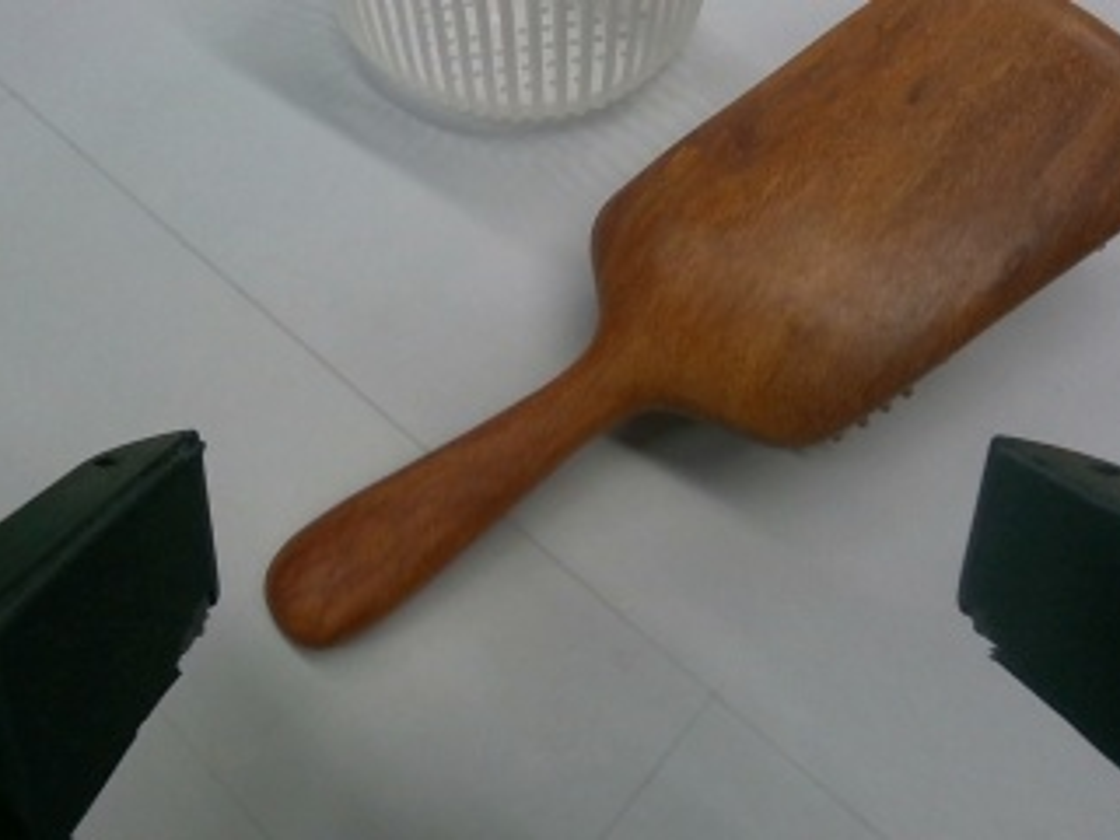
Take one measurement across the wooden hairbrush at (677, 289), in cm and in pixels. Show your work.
Real size ≈ 7.4 cm
Edges: (612, 201), (793, 445)
Size in the image = √((793 - 612)² + (445 - 201)²) = 304 px
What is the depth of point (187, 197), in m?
0.246
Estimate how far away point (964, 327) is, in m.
0.161
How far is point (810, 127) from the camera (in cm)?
17.7
